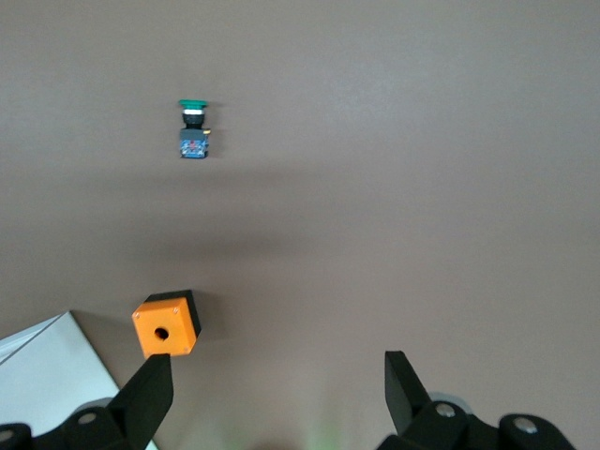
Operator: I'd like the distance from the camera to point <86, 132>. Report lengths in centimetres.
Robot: 52.7
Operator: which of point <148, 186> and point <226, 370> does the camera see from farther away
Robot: point <226, 370>
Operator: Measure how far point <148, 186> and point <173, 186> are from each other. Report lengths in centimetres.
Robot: 3.9
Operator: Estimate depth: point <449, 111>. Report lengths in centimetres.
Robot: 51.1
